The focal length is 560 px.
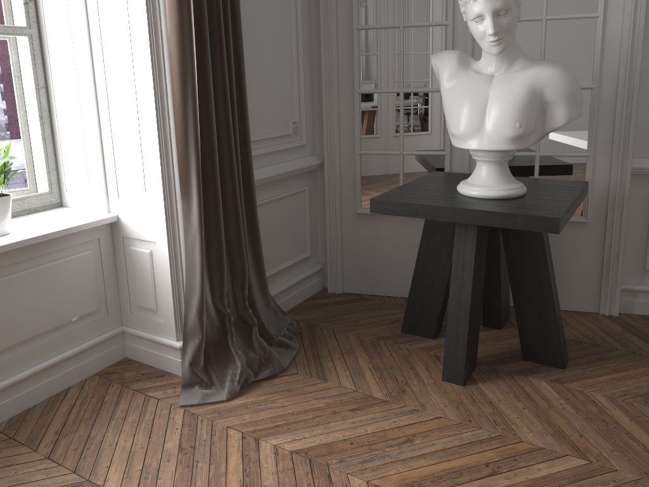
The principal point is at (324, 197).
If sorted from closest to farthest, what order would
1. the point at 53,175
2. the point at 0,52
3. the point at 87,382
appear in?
the point at 87,382, the point at 53,175, the point at 0,52

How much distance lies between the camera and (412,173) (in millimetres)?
3066

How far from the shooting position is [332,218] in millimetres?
3232

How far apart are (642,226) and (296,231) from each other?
5.92 ft

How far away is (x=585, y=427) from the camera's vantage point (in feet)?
6.61

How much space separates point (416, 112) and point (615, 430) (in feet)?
5.62

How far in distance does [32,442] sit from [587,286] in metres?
2.63

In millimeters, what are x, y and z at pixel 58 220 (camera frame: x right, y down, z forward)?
(-1133, 95, 2388)

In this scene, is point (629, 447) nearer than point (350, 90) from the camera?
Yes

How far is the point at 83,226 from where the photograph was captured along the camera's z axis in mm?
2326

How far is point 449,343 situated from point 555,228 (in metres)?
0.67

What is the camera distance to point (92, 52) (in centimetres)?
235

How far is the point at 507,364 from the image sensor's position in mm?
2456

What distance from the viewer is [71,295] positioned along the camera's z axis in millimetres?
2369

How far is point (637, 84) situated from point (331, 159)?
1.57 metres

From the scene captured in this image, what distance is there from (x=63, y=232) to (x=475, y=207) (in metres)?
1.64

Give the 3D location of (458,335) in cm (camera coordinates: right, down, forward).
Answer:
(55, 57, 231)

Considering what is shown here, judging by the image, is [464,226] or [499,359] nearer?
[464,226]

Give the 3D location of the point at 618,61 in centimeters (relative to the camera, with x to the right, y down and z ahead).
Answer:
(141, -65, 268)

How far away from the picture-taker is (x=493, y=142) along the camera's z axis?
88.0 inches

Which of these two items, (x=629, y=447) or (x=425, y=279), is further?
(x=425, y=279)

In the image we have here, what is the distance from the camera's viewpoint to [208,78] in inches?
88.0

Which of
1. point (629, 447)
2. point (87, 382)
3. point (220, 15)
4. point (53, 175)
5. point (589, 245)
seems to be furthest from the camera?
point (589, 245)
